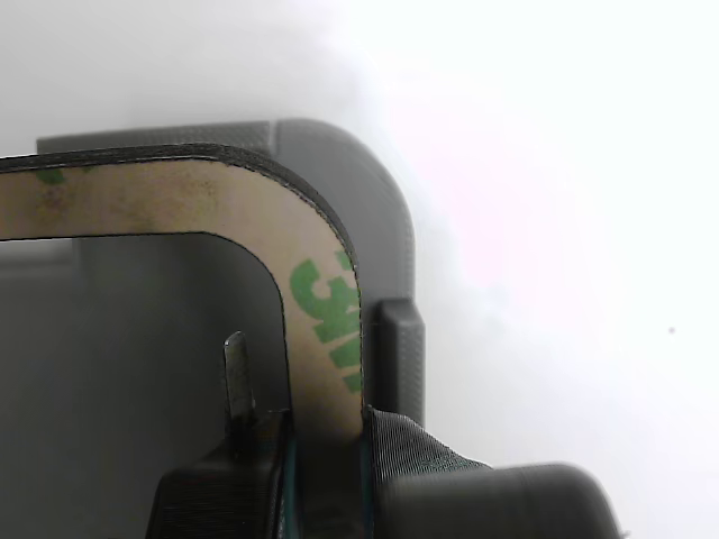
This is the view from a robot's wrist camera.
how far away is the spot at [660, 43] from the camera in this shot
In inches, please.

That's 9.0 in.

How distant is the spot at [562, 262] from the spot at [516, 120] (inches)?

Roughly 1.9 in in a straight line.

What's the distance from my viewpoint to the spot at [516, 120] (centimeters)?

Looks like 23.4 cm.

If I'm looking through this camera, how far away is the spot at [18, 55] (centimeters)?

Around 21.7 cm.

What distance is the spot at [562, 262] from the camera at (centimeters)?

Maybe 24.5 cm.

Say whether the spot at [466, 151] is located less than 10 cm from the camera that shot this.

no

